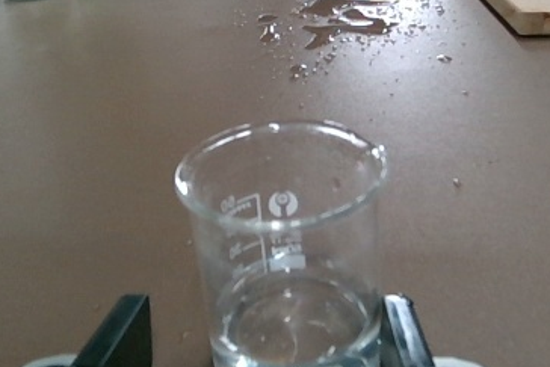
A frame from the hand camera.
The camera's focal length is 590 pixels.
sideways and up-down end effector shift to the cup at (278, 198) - 0.3cm to the right; 3.5cm up.
